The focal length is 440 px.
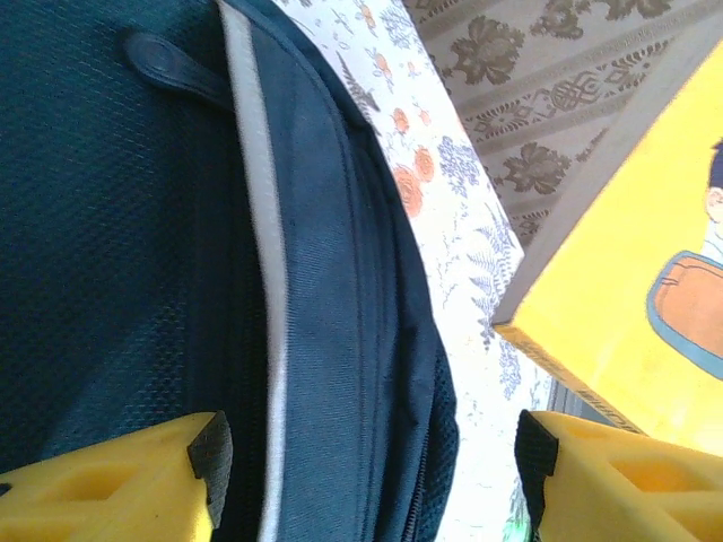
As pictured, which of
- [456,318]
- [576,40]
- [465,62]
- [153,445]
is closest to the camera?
[153,445]

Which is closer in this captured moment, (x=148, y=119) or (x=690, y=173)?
(x=148, y=119)

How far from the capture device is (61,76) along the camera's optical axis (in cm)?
9.6

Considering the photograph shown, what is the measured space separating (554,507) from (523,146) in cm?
46.6

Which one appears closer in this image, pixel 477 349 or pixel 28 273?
pixel 28 273

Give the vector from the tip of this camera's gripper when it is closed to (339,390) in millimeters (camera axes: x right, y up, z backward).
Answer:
(-10, -3, -44)

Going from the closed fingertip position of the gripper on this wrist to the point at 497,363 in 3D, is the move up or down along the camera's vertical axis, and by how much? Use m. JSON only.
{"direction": "down", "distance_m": 0.049}

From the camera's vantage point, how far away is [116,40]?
106 millimetres

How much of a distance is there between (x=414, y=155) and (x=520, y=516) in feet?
1.083

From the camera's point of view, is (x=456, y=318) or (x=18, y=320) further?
(x=456, y=318)

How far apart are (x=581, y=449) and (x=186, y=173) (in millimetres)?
108

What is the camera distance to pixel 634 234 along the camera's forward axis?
0.147 metres

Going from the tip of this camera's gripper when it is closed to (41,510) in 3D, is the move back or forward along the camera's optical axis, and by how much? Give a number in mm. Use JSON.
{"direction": "back", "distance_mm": 34}

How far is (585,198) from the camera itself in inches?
5.93

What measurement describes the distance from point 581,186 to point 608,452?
0.111 metres

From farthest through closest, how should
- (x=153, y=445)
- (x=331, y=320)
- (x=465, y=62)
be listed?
(x=465, y=62) → (x=331, y=320) → (x=153, y=445)

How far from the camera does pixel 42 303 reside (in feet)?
0.284

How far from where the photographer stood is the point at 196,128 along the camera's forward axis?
0.390ft

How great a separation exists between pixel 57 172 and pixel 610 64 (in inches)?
17.84

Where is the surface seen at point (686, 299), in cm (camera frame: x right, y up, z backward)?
(11.1, -1.0, -15.1)

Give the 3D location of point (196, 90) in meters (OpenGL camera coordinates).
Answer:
(-0.046, 0.049, -0.118)

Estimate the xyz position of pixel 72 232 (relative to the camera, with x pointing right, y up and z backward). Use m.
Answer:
(-0.062, 0.008, -0.092)

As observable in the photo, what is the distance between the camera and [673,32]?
365mm

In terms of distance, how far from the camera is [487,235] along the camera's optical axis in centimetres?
42.2

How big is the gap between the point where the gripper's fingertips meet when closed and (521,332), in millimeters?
71

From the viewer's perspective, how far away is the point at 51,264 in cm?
8.9
